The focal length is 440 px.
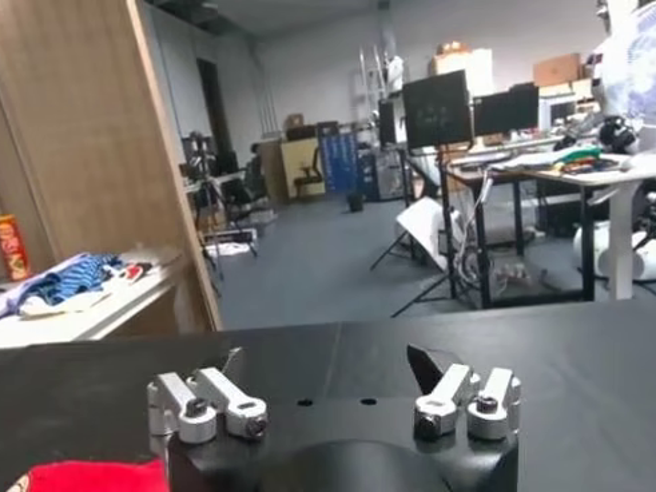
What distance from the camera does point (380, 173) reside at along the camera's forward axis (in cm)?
622.3

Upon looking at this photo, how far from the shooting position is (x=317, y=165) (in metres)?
7.248

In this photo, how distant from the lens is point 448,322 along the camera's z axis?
59.4 cm

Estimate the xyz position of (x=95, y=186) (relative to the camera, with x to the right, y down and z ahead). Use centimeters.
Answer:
(-80.4, -20.5, 147.8)

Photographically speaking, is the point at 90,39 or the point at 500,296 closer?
the point at 90,39

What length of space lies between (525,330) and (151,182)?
1324mm

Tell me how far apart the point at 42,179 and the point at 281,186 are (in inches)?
234.40

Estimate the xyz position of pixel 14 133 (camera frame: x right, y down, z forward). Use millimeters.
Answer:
(-1049, -377, 1411)

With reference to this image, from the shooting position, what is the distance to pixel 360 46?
6877 mm

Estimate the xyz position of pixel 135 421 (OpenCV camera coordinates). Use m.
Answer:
(-0.216, 0.197, 0.477)

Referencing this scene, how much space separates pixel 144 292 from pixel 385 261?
267.4 centimetres

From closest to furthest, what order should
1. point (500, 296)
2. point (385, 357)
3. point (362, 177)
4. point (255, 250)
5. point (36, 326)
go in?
point (385, 357)
point (36, 326)
point (500, 296)
point (255, 250)
point (362, 177)

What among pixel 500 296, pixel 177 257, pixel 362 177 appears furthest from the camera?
pixel 362 177

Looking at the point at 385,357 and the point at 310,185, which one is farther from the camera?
the point at 310,185

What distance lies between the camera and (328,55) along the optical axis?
6.950 meters

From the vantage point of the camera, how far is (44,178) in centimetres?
145.5

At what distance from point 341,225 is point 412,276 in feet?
6.854

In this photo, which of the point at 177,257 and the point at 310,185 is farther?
the point at 310,185

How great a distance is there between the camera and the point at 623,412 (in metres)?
0.382

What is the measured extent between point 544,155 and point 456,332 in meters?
1.467

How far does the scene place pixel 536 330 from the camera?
0.534m

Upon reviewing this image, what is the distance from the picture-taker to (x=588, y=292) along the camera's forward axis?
7.152ft

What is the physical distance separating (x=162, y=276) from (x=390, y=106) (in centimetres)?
224.7
